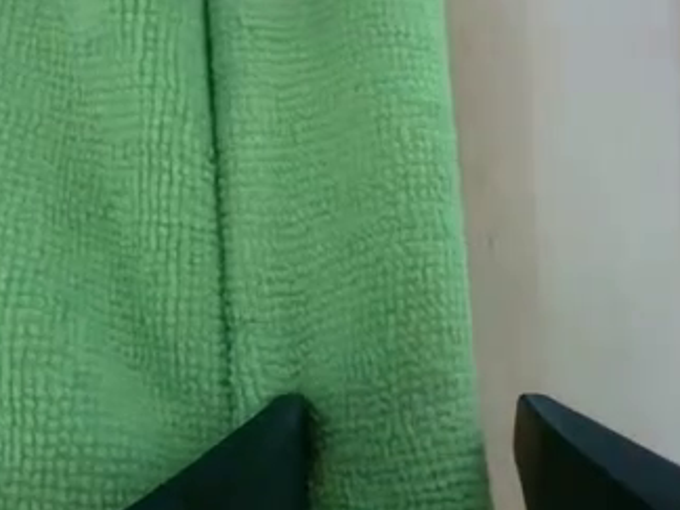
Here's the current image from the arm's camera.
[request] So how far away from us is point x=418, y=341 in this picture (millimeters)?
[reply] 105 millimetres.
[request] Depth-wise, how much farther is point x=657, y=160 than point x=64, y=349 (millimeters)?
[reply] 28 millimetres.
[request] If I'm looking through this camera, how far away is point x=630, y=143 (millimeters)?
[reply] 132 millimetres.
